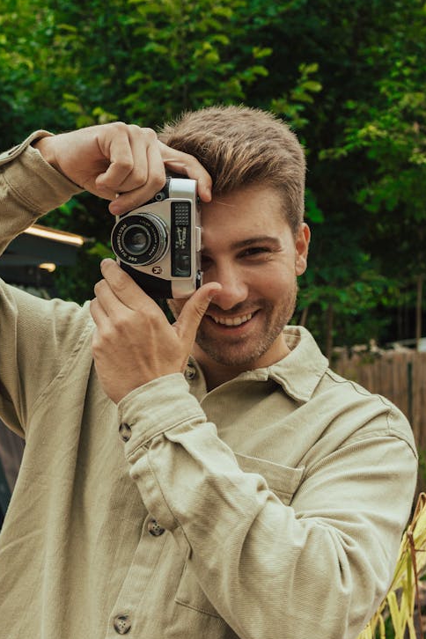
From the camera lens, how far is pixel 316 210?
5.54 m

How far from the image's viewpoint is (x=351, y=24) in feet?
18.5

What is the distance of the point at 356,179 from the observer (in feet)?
20.3

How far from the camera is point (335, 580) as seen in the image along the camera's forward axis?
1.09 meters

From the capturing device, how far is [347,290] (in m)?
5.43

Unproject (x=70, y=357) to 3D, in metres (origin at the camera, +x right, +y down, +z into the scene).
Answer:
(-0.24, 0.06, 1.46)

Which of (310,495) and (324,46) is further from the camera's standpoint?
(324,46)

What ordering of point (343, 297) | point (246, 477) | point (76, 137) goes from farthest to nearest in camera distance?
point (343, 297), point (76, 137), point (246, 477)

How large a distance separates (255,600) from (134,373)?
342mm

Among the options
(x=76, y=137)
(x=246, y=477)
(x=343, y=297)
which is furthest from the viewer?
(x=343, y=297)

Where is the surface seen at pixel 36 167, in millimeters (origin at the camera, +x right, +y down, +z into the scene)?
(-277, -239, 1380)

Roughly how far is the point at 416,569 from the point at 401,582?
0.22ft

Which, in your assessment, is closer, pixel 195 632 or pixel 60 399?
pixel 195 632

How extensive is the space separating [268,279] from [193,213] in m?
0.18

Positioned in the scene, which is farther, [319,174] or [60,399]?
[319,174]

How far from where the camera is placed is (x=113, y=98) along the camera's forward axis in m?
5.30

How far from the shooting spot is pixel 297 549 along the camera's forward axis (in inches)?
42.8

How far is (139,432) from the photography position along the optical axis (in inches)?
46.1

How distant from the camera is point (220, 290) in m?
1.34

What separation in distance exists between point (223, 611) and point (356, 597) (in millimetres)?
174

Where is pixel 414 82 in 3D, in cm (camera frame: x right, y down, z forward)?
(130, -153, 580)

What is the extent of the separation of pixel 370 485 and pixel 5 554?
1.90 ft

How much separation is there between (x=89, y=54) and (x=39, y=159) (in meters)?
4.30
